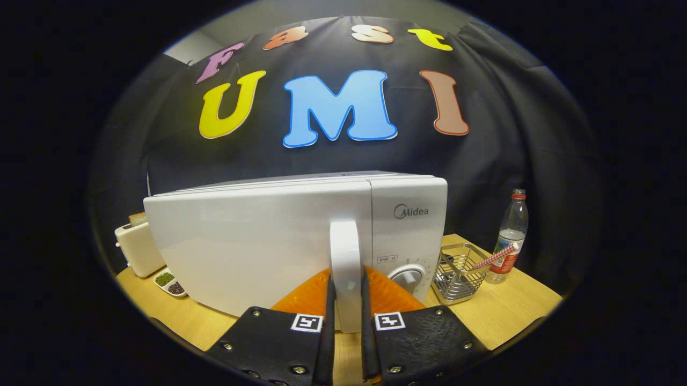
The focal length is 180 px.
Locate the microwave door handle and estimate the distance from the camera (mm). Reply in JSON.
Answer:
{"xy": [345, 257], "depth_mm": 108}

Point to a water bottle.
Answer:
[510,238]

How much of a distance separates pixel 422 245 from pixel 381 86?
1.762 feet

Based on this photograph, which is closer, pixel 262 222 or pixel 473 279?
pixel 262 222

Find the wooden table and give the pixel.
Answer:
(515, 311)

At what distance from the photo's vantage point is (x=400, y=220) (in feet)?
0.431

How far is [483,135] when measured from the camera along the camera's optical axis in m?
0.427

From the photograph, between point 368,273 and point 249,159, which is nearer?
point 368,273

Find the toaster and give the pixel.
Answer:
(138,247)

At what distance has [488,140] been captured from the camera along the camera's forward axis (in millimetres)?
426

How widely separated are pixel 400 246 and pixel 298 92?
56.9 centimetres

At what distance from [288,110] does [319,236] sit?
502 millimetres

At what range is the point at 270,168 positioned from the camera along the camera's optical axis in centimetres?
48.1

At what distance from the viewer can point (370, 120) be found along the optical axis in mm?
450

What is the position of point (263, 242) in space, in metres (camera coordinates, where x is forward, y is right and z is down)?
(0.127, -0.068, 0.039)

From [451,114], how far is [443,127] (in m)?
0.075

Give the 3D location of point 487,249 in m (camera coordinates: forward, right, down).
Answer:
(0.480, 0.524, 0.211)

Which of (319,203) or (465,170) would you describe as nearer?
(319,203)

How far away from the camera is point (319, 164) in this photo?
477 millimetres

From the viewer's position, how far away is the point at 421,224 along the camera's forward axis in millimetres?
134

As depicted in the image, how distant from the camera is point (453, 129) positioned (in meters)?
0.438
